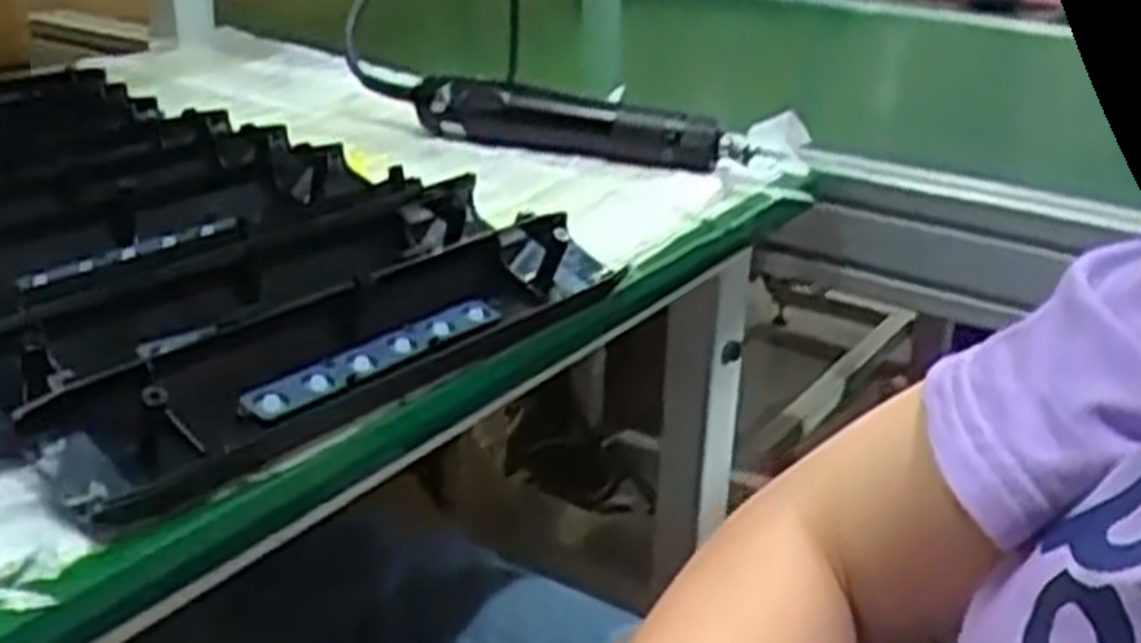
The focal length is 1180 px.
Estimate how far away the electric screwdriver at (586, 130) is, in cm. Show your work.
Opposite edges: (411, 102), (722, 146)
Real size parallel to the image plane ≈ 18.9 cm
Size in the image = √((722 − 411)² + (146 − 102)²) = 314 px
Distance = focal length × real size / size in the image = 1180 × 18.9 / 314 = 71.0 cm
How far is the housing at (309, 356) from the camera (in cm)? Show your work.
Opposite edges: (0, 436), (625, 272)
Real size parallel to the image plane ≈ 25.3 cm
Size in the image = √((625 − 0)² + (436 − 272)²) = 646 px
Distance = focal length × real size / size in the image = 1180 × 25.3 / 646 = 46.2 cm
